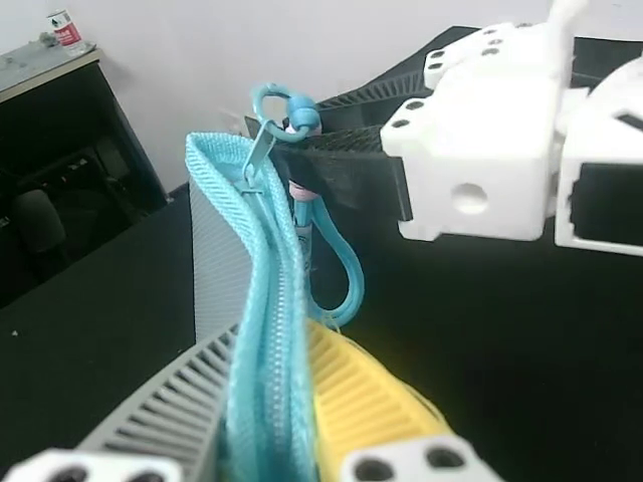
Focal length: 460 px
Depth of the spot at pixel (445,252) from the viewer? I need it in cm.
34.3
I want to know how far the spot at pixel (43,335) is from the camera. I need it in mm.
385
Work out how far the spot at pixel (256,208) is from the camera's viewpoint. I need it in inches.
5.4
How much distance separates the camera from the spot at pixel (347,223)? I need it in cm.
39.1
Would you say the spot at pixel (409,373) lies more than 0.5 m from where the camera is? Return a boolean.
False
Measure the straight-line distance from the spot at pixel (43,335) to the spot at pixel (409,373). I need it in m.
0.302
